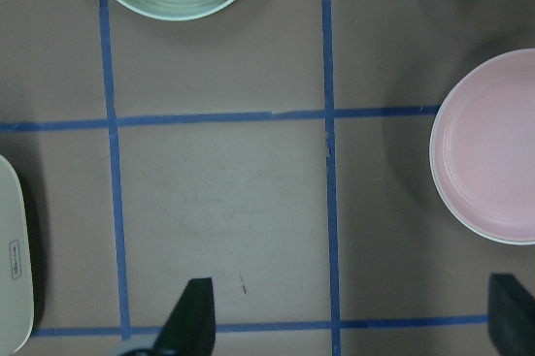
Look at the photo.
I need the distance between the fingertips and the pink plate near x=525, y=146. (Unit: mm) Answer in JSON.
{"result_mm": 403}
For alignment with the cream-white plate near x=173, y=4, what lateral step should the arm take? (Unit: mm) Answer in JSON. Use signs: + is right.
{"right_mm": -166}
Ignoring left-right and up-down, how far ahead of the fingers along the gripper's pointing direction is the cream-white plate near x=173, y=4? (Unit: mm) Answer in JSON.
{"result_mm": 342}
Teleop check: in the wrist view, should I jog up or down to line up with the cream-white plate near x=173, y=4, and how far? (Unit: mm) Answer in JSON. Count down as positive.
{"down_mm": -150}
